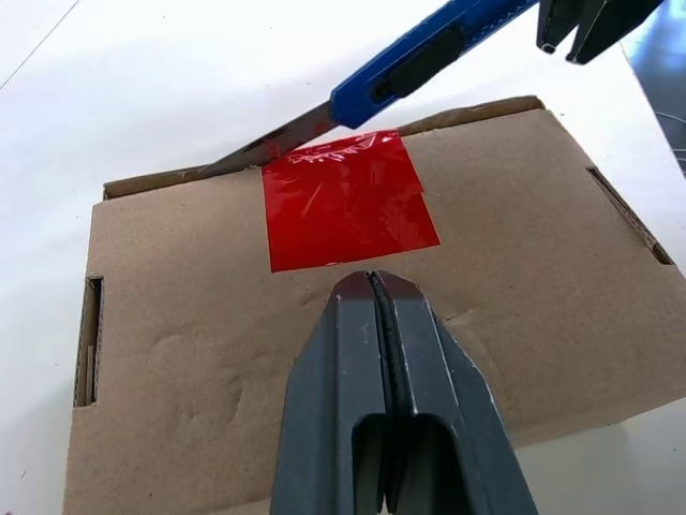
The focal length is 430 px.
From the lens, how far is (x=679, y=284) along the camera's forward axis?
101 millimetres

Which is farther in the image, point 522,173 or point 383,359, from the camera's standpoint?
point 522,173

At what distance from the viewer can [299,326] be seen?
100 mm

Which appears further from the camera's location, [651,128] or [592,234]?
[651,128]

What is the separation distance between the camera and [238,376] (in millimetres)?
94

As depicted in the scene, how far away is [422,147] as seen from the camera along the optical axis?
0.135 meters

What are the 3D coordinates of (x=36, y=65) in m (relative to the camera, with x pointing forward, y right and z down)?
(0.319, -0.233, -0.148)

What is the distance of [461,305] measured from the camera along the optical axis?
104 mm

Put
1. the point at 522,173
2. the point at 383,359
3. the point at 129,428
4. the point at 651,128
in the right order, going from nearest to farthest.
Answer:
the point at 383,359 < the point at 129,428 < the point at 522,173 < the point at 651,128

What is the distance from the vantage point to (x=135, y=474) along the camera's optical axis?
8.5 centimetres

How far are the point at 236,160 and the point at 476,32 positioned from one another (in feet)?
0.257

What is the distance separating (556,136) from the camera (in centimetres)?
13.2

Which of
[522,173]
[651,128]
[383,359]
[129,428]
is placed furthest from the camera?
[651,128]

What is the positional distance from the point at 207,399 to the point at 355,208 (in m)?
0.063

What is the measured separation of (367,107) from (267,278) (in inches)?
2.24

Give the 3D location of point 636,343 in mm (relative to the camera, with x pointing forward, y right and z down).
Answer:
(95, 67, 19)

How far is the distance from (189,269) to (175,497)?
54 millimetres

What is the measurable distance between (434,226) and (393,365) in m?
0.062

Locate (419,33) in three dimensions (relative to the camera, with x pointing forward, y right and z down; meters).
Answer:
(0.113, 0.021, -0.061)

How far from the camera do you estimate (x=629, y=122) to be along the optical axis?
0.229 metres

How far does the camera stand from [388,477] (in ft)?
0.209

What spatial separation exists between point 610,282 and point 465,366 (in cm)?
6.2

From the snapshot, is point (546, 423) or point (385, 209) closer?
point (546, 423)
